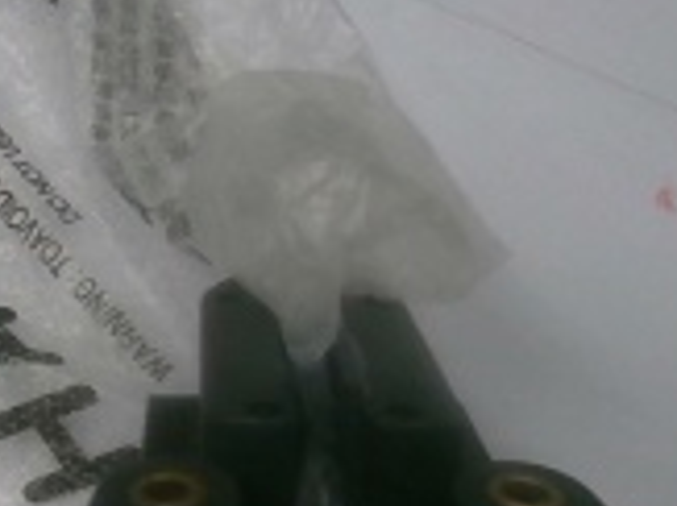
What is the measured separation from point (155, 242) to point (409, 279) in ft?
0.103

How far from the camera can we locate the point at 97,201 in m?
0.115

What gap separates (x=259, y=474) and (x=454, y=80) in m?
0.088

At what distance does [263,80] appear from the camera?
11.8cm

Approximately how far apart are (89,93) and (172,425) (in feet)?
0.209

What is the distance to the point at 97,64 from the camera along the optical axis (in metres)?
0.130

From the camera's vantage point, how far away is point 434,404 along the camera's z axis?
3.14 inches

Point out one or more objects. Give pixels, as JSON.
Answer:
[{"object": "film", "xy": [321, 275]}]

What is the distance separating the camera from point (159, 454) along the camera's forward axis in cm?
7.7

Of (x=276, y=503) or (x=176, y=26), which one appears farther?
(x=176, y=26)

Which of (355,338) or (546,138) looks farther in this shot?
(546,138)

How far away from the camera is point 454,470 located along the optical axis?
76 mm

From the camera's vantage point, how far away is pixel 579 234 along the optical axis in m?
0.134

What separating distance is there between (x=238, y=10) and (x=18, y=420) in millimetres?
72

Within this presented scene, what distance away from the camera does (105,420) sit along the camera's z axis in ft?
0.310

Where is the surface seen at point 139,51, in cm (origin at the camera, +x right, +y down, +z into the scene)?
(-2.9, -2.9, 13.1)

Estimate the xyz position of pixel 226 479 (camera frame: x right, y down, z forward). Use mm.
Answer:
(-9, 18, 71)
